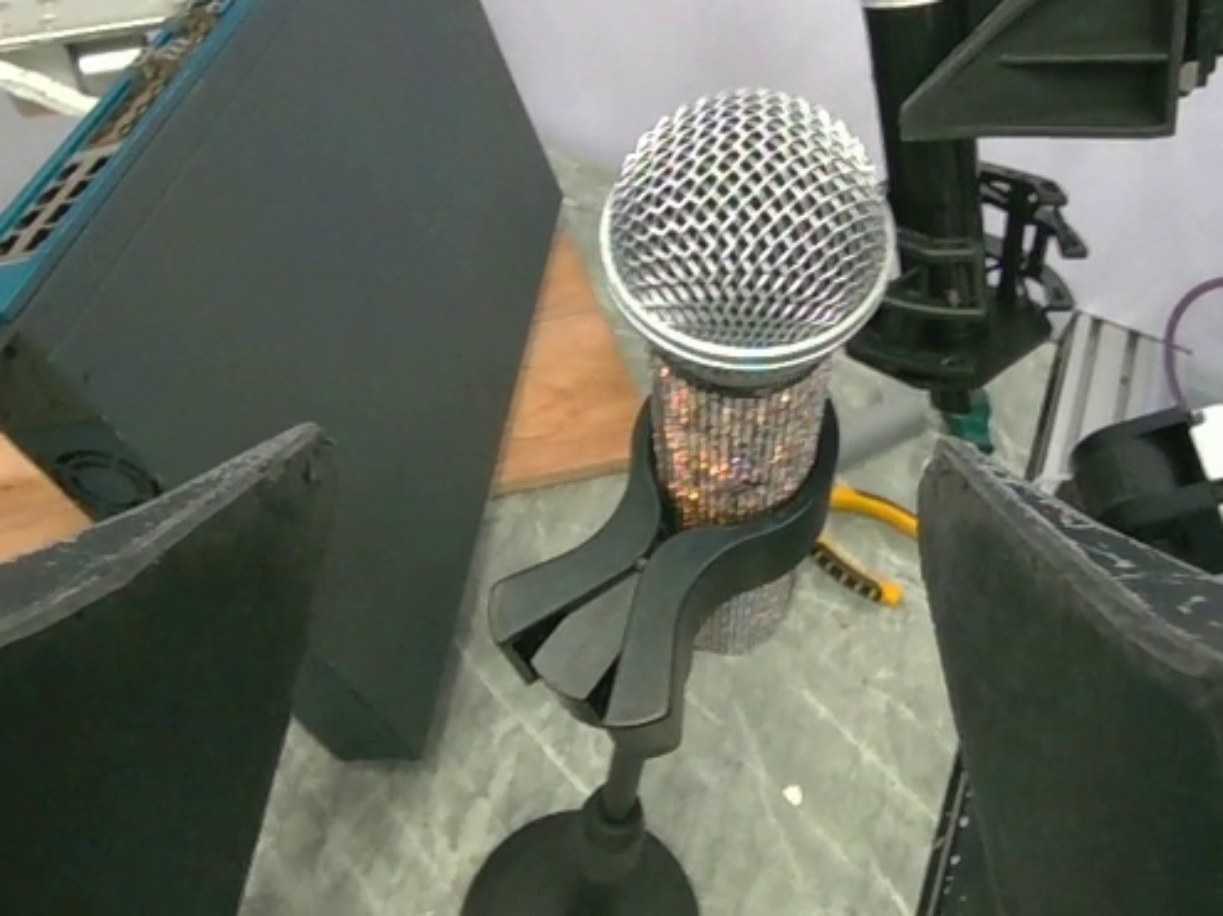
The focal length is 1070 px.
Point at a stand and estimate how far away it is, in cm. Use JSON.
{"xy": [662, 558], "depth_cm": 24.4}
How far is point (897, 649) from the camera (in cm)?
61.0
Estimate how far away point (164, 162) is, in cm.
38.4
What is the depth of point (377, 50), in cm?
55.3
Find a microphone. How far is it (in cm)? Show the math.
Pixel: (741, 221)
Endpoints: (637, 331), (886, 268)
Size in the image = sqrt((886 - 637)^2 + (331 - 268)^2) = 257 px
Physical size: about 4.5 cm
Distance from the camera = focal length * physical size / size in the image = 1070 * 4.5 / 257 = 18.7 cm
